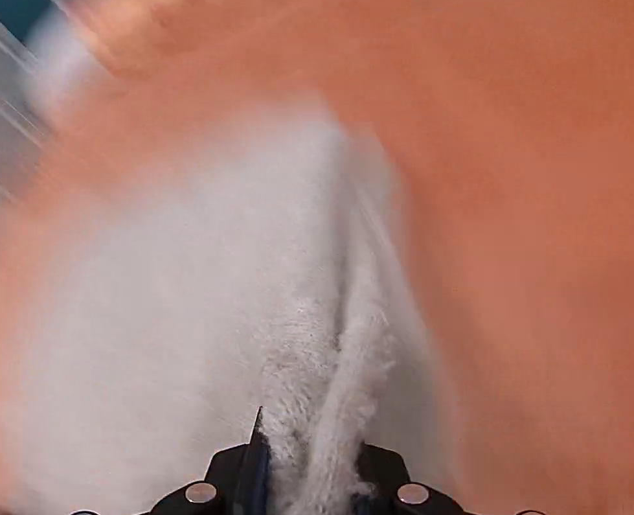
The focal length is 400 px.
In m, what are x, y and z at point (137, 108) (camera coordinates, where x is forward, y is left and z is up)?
(0.604, 0.301, 0.265)

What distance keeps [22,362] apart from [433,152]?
1.527 ft

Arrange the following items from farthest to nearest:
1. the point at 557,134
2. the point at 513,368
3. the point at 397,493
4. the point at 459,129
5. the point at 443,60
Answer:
the point at 443,60 → the point at 459,129 → the point at 557,134 → the point at 513,368 → the point at 397,493

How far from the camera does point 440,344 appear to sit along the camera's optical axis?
0.608 ft

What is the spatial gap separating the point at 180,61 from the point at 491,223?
660mm

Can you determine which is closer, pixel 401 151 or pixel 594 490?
pixel 594 490

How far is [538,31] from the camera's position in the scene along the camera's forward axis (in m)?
0.298

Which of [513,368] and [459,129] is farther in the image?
[459,129]

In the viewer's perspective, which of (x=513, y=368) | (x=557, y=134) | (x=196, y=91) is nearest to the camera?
(x=513, y=368)

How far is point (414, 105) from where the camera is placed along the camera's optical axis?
0.970 ft

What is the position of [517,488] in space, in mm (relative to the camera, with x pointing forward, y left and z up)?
(133, -87, -94)

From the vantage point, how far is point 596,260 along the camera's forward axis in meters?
0.171

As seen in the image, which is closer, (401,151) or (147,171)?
(401,151)

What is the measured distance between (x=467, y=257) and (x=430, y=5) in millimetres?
367

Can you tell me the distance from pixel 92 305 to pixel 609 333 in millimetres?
399

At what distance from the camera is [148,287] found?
0.307 meters

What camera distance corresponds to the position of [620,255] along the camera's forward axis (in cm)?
16.6

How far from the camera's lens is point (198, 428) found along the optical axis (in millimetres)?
207

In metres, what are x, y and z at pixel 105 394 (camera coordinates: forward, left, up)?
(0.267, 0.166, -0.102)

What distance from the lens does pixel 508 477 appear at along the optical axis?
0.450 feet

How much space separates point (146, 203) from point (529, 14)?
45.2 cm

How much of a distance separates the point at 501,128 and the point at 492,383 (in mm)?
175

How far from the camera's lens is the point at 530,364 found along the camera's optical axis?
0.527 ft
